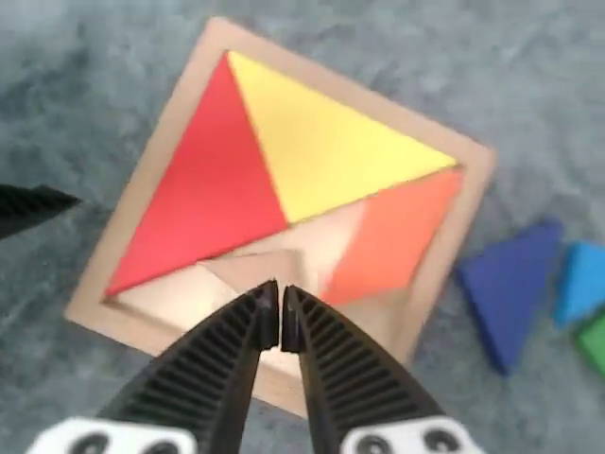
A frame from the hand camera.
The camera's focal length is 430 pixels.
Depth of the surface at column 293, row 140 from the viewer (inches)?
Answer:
6.4
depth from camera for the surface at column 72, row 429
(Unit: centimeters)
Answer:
7.1
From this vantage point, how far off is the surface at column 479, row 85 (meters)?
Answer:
0.176
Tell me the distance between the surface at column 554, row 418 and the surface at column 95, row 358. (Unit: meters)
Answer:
0.181
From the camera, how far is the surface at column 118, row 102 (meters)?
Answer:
0.165
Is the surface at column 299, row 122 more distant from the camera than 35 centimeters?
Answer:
no
